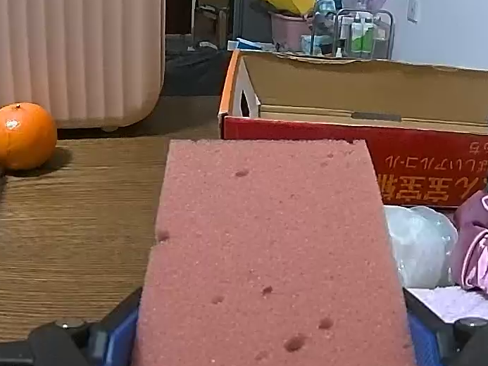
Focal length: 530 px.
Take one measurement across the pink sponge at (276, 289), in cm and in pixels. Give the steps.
True size ≈ 6.3 cm
Edge pixels: (144, 289), (400, 289)
Apparent size = 400 − 144 = 256 px
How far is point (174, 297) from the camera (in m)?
0.12
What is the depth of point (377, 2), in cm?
219.7
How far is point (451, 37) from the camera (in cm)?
161.7
